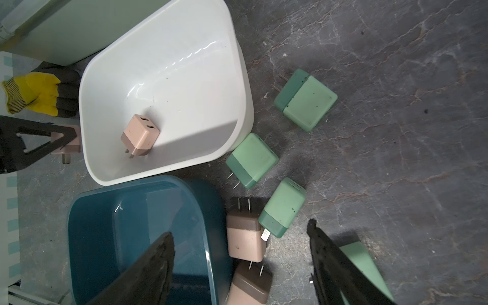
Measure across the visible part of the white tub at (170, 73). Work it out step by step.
Real size ≈ 16.8 cm
Opposite edges: (142, 21), (178, 168)
Size in the image = sqrt((178 - 142)^2 + (168 - 21)^2) = 151 px
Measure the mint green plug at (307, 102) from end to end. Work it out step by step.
Real size ≈ 4.7 cm
Opposite edges: (285, 85), (324, 115)
Size in the image = sqrt((324 - 285)^2 + (115 - 85)^2) = 49 px
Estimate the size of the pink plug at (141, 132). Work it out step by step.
Real size ≈ 5.6 cm
Opposite edges: (130, 152), (149, 119)
Size in the image = sqrt((149 - 130)^2 + (152 - 119)^2) = 38 px
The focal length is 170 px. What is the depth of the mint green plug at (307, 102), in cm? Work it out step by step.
Depth = focal length * real size / size in the image = 170 * 4.7 / 49 = 16.3 cm
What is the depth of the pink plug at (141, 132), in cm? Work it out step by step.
Depth = focal length * real size / size in the image = 170 * 5.6 / 38 = 25.1 cm
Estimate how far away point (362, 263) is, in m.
0.147
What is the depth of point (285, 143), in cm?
19.8
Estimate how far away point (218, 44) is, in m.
0.232
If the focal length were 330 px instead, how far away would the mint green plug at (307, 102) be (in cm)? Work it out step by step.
Depth = focal length * real size / size in the image = 330 * 4.7 / 49 = 31.7 cm
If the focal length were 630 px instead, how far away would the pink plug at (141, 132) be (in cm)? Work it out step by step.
Depth = focal length * real size / size in the image = 630 * 5.6 / 38 = 92.8 cm
